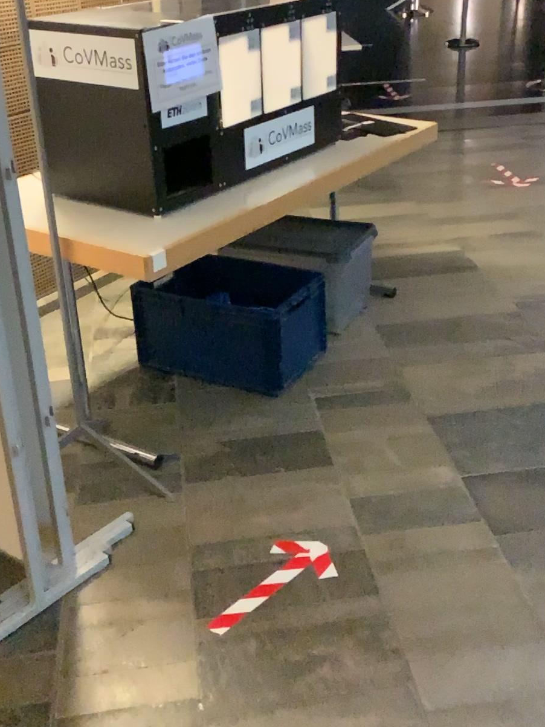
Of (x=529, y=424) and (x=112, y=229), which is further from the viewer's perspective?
(x=529, y=424)

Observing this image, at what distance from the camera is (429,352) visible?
3505mm

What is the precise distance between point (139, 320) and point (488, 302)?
143 cm

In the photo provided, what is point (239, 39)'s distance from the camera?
113 inches

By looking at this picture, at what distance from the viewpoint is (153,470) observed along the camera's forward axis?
113 inches

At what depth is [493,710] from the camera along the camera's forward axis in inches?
79.3

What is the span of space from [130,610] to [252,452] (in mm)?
746

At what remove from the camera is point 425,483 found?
109 inches

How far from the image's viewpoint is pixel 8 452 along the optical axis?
2255mm

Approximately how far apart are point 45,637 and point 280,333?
1.31 metres

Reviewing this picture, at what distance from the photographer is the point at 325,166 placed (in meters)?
3.18

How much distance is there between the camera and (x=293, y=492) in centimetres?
276

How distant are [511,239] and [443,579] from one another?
2509 millimetres

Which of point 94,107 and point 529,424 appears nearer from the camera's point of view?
point 94,107

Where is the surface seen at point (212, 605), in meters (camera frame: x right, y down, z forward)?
(-0.14, 0.58, 2.35)

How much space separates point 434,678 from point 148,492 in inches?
40.7

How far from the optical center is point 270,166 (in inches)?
123

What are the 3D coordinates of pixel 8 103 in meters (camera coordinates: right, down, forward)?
(-0.76, -0.75, 2.74)

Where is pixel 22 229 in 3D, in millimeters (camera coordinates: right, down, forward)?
(-681, -364, 2622)

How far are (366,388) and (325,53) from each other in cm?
116
